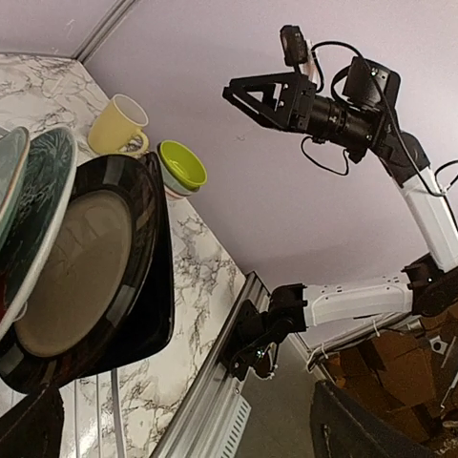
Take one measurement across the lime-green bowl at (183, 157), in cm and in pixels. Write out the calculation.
Real size ~ 11.5 cm
Opposite edges: (161, 142), (203, 184)
Size in the image = sqrt((203 - 161)**2 + (184 - 142)**2) = 59 px
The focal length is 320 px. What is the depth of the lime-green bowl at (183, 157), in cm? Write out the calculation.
Distance from the camera = focal length * real size / size in the image = 320 * 11.5 / 59 = 62.4 cm
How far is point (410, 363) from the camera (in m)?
1.787
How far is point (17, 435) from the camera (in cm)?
6.4
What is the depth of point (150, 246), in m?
0.202
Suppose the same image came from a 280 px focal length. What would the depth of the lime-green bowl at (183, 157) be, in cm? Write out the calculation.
Distance from the camera = focal length * real size / size in the image = 280 * 11.5 / 59 = 54.6 cm
